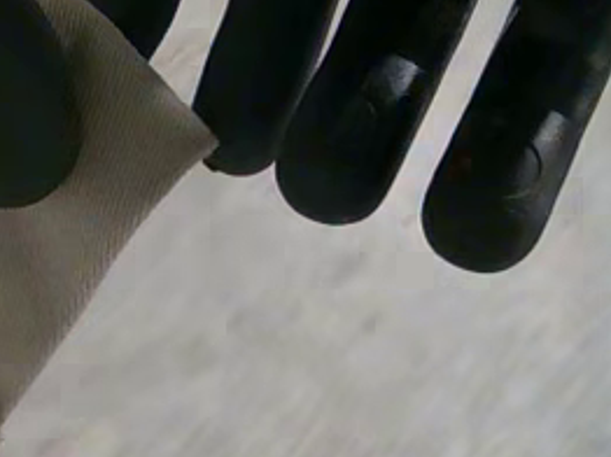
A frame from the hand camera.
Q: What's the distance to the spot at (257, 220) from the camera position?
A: 66.7 cm
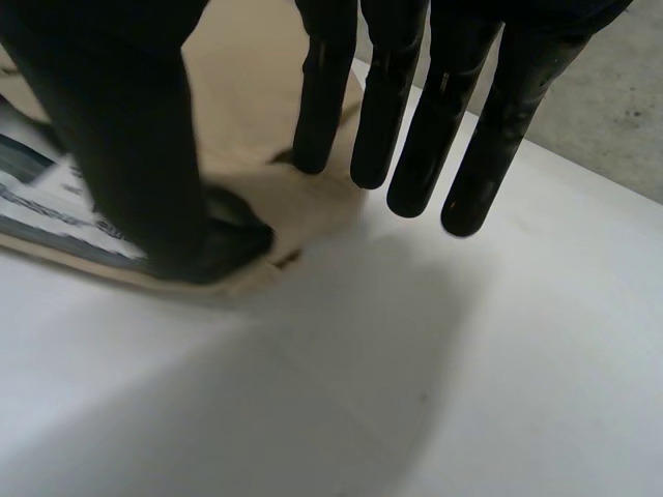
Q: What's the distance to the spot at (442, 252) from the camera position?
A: 36.5 cm
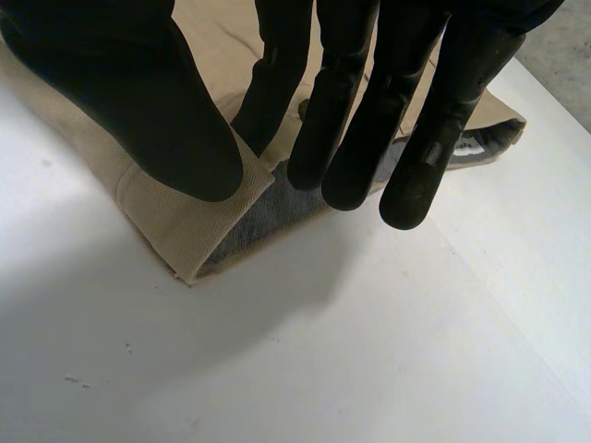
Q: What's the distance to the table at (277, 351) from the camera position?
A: 14.4 cm
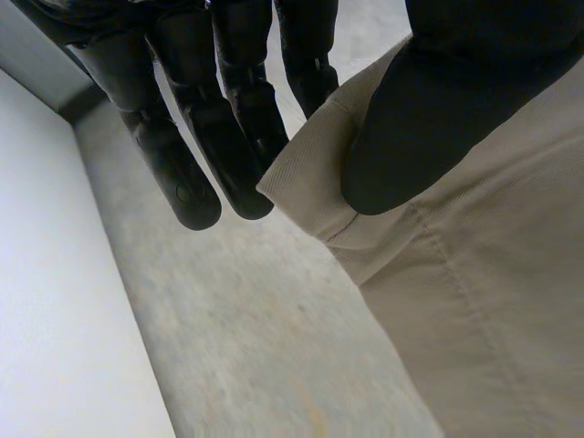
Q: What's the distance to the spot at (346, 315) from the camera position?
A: 59.6 cm
